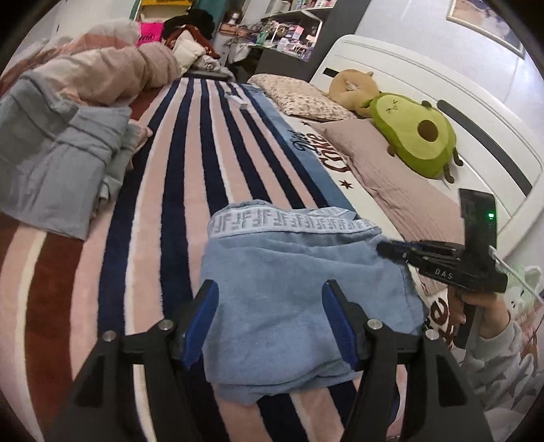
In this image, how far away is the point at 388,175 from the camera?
0.481m

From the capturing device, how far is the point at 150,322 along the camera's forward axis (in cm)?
15.9

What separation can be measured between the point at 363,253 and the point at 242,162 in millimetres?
294

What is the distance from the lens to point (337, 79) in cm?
90.7

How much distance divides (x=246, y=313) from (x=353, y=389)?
0.164 meters

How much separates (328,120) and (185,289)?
2.909 ft

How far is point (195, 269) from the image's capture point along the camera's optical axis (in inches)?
8.53

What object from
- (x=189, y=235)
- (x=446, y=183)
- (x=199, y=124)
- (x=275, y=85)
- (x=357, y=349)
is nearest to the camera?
(x=357, y=349)

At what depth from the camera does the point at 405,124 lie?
54.7cm

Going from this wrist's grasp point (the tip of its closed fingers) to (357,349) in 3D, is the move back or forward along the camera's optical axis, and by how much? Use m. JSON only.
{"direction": "back", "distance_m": 0.067}

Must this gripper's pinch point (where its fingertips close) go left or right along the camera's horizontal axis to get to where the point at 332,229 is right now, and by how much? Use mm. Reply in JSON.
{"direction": "right", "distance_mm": 69}

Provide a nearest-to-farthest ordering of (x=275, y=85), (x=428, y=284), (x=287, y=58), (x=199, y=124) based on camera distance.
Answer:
(x=428, y=284), (x=199, y=124), (x=275, y=85), (x=287, y=58)

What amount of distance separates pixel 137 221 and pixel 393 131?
77.1 cm

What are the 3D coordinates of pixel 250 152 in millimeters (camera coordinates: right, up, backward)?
(-44, 172, -446)

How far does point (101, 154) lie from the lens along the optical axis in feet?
0.652

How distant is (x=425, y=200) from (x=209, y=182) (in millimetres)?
508

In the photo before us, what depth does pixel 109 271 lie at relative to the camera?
0.173 metres

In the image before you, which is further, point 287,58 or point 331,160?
point 287,58

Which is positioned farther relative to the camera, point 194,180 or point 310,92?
point 310,92

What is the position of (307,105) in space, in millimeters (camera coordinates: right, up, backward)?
(158, 514, -755)

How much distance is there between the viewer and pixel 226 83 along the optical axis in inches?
35.90

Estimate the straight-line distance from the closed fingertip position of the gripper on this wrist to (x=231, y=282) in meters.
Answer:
0.034

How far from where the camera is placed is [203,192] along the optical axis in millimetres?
309

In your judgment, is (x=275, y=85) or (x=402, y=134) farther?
(x=275, y=85)

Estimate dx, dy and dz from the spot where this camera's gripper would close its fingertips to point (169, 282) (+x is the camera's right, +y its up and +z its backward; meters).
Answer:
(-0.104, -0.021, -0.065)

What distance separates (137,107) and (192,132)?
0.852 ft

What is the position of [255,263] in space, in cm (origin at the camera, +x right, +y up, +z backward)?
(-1.1, -2.6, -15.6)
